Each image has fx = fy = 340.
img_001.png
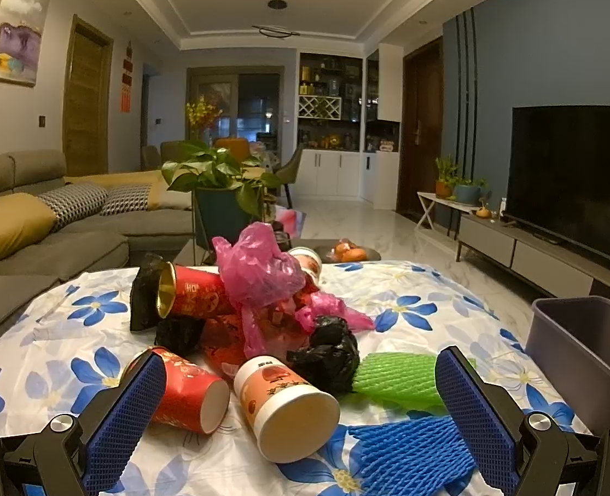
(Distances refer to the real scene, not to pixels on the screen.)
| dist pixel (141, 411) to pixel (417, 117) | 15.2 feet |
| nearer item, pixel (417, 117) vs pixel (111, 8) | pixel (111, 8) |
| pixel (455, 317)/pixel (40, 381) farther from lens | pixel (455, 317) |
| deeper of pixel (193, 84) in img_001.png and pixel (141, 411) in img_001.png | pixel (193, 84) in img_001.png |
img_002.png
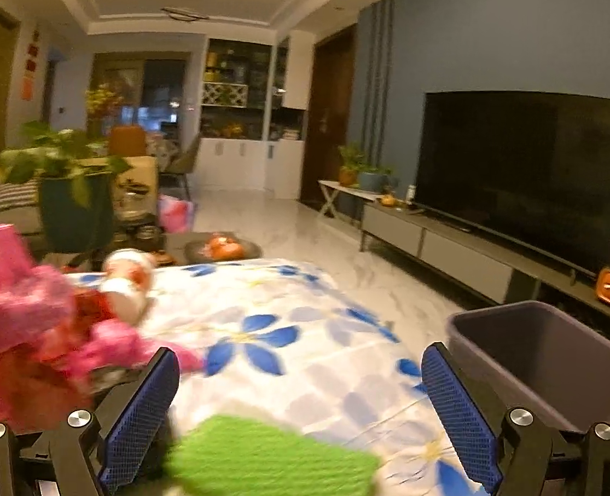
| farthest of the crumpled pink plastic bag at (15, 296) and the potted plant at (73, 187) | the potted plant |
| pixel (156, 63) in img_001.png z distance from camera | 13.9 feet |
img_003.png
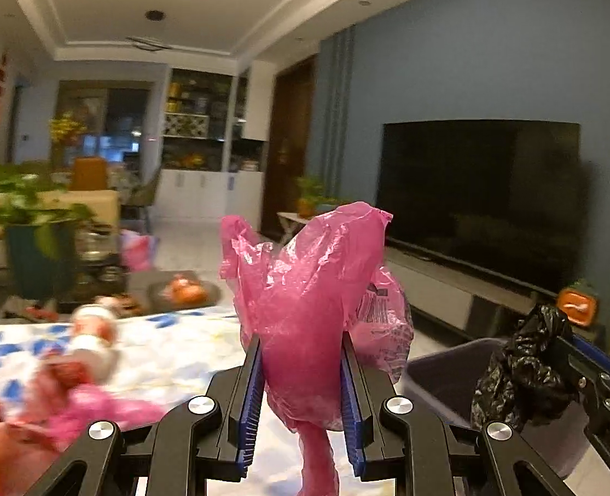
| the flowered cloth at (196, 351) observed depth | 1.3 feet |
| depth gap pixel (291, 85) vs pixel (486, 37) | 8.0 feet |
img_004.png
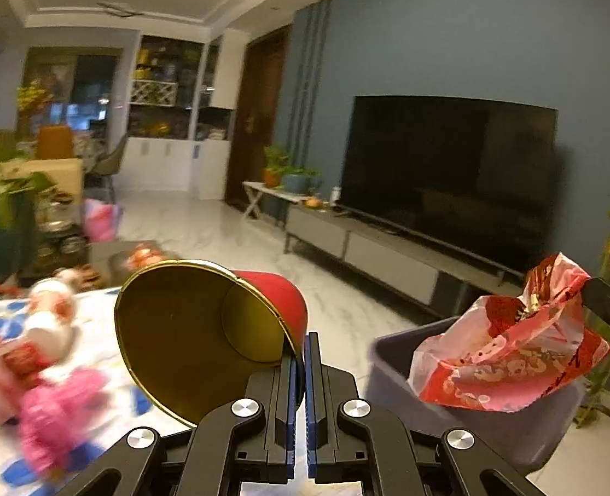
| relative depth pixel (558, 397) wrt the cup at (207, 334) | 0.5 feet |
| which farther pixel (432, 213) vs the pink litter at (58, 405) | pixel (432, 213) |
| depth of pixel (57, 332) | 0.9 feet |
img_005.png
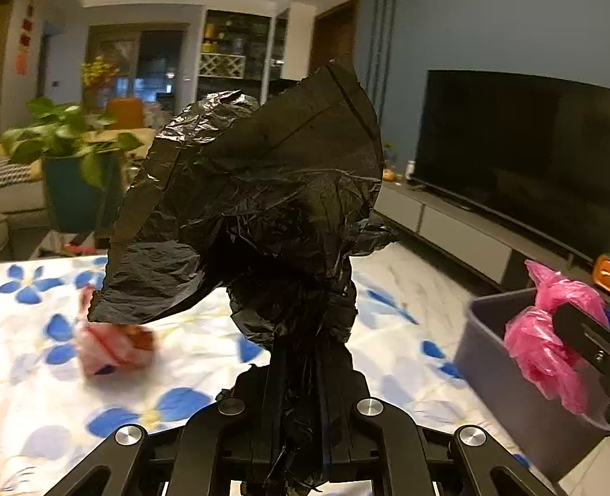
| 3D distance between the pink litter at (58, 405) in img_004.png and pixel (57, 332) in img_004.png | 0.5 feet |
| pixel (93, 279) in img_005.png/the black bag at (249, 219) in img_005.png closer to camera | the black bag at (249, 219) in img_005.png |
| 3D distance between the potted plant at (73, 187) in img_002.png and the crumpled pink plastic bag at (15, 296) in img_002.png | 1.3 feet |
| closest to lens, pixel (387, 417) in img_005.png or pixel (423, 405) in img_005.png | pixel (387, 417) in img_005.png |
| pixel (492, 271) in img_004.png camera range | 5.1 feet |
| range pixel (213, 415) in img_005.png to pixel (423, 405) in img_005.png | 0.7 feet |
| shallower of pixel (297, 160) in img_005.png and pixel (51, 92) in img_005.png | pixel (297, 160) in img_005.png |
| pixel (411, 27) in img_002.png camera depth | 7.7 feet |
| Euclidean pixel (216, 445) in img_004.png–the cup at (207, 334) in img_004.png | 0.3 feet |
